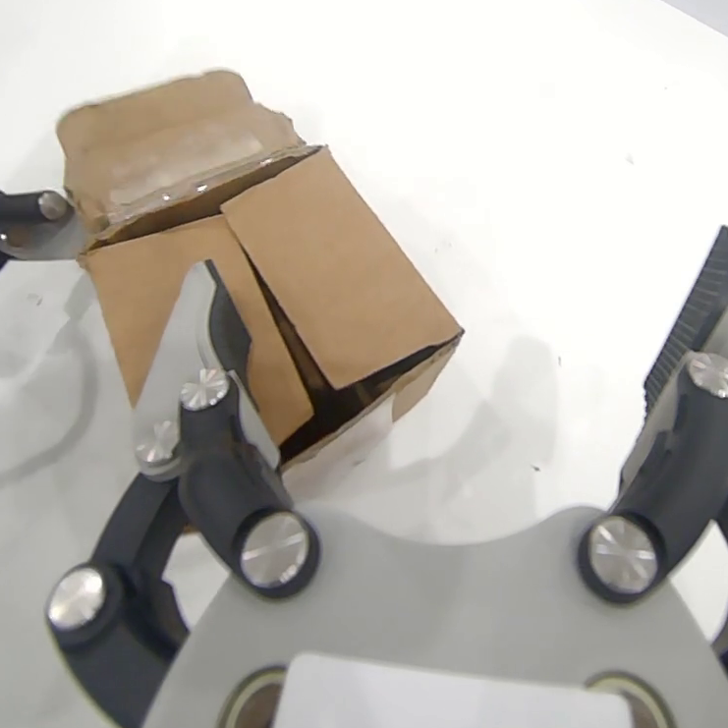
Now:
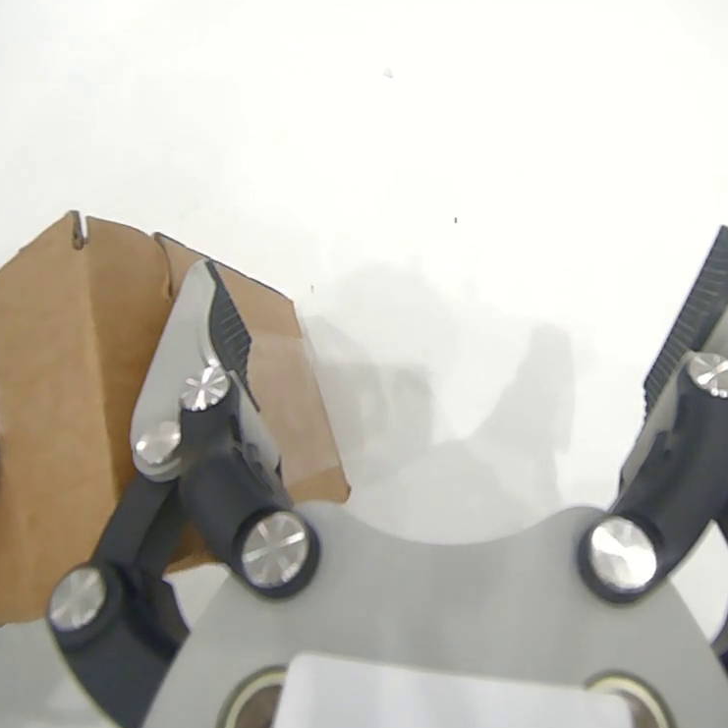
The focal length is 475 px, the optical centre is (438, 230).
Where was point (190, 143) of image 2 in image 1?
[440, 176]
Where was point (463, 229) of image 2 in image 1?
hidden
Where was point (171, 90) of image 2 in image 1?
[423, 117]
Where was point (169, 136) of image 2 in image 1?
[421, 162]
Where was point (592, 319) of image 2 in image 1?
out of view
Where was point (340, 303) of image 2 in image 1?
[584, 380]
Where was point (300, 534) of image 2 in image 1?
on the gripper
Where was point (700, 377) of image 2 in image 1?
on the gripper
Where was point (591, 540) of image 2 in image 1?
on the gripper
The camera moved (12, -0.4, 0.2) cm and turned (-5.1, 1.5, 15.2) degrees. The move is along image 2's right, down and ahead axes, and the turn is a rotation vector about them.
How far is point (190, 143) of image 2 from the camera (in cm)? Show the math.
Same point in image 1: (440, 176)
Lens distortion: small
Corrected for the turn = (440, 176) rotated by (5.1, -1.5, -15.2) degrees = (408, 136)
Parallax in x = 408 - 190 = 218 px
Pixels from centre = 408 - 438 = -30 px
Depth = (focal length × move right - pixels from centre × move ahead) / parallax = (475 × 12 - (-30) × 0.2) / 218 = (5700 - (-6)) / 218 = 5706 / 218 = 26.2 cm
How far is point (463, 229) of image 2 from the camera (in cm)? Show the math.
Same point in image 1: hidden, so can't triangulate
Depth ≈ 24.2 cm
